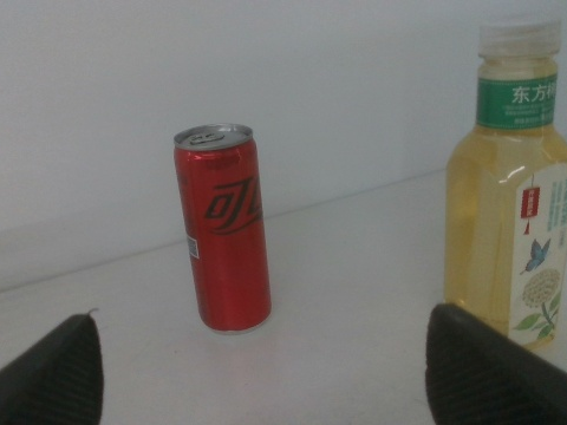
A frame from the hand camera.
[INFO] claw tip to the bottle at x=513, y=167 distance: 0.24 meters
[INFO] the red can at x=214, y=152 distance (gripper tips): 0.23 meters
